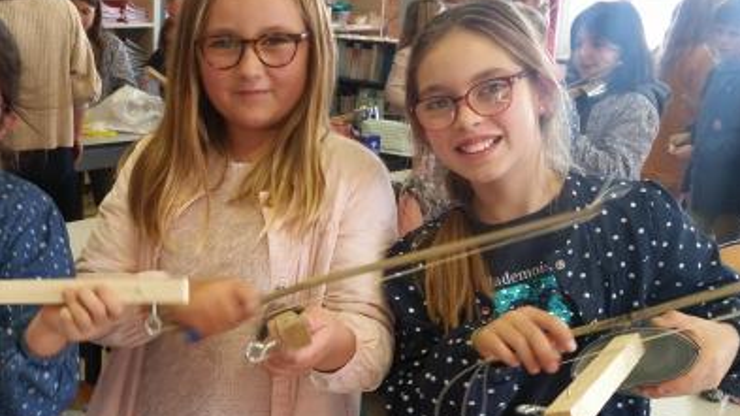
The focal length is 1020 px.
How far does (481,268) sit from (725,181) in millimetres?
3185

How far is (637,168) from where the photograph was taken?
325 cm

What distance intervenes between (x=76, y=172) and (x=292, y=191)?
3.09m

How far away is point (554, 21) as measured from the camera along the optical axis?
28.1 ft

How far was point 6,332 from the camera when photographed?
3.82 ft

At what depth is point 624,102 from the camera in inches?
132

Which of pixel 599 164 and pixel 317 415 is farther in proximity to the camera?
pixel 599 164

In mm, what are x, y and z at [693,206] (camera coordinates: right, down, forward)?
(1313, -5, 4359)

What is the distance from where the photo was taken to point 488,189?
135 centimetres

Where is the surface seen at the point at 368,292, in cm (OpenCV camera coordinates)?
(0, 10, 125)

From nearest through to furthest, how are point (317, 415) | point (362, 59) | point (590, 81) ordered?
point (317, 415) < point (590, 81) < point (362, 59)

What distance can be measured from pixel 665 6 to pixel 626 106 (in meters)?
5.45

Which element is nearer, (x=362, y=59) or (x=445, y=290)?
(x=445, y=290)

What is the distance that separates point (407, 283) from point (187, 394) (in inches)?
12.2

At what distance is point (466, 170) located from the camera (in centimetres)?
130

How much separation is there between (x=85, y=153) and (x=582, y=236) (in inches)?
143

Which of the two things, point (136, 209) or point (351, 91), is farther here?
point (351, 91)

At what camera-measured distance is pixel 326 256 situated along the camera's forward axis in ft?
4.07

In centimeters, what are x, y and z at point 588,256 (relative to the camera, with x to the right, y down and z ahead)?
(27, 6, 130)

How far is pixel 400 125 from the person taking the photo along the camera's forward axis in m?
4.81

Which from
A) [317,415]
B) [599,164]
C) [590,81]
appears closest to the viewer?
[317,415]

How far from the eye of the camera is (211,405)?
1.25 m

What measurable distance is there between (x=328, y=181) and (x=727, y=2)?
4.00 metres
